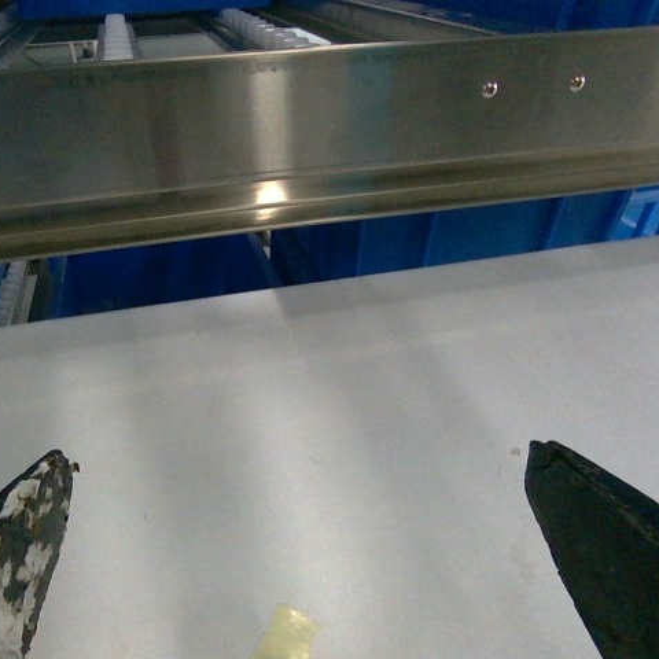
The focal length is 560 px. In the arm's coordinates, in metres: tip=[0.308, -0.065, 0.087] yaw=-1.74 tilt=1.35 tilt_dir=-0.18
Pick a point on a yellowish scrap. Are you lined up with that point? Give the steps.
Yellowish scrap: at (287, 633)
Where the gripper would land if lowered straight down: below the image
Offset right in the image ≈ 0.007 m
Offset up in the image ≈ 0.036 m
Image right, in the arm's axes = (cos(yaw), sin(yaw)) = (cos(-1.74), sin(-1.74)) = (-0.168, -0.986)
Image up, in the arm's axes = (-sin(yaw), cos(yaw)) = (0.986, -0.168)
Move = offset right × image right + offset up × image up = 0.007 × (-0.168, -0.986) + 0.036 × (0.986, -0.168) = (0.034, -0.013) m
Goal = tip + move = (0.308, -0.065) + (0.034, -0.013) = (0.342, -0.078) m
Distance to move = √(0.034² + (-0.013)²) = 0.036 m
Lined up (within 0.02 m)? 0.036 ≥ 0.02, so no
